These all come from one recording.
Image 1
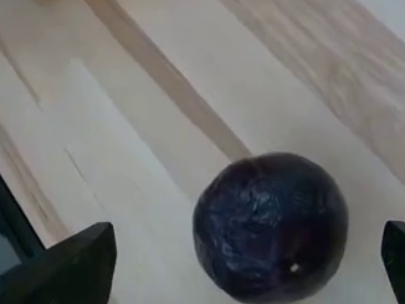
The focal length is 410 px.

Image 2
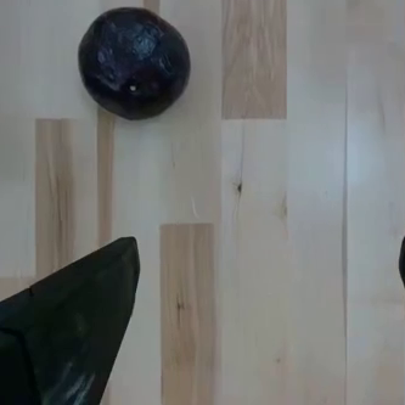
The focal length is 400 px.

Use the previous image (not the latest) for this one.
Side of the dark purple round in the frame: right.
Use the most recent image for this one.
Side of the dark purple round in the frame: left.
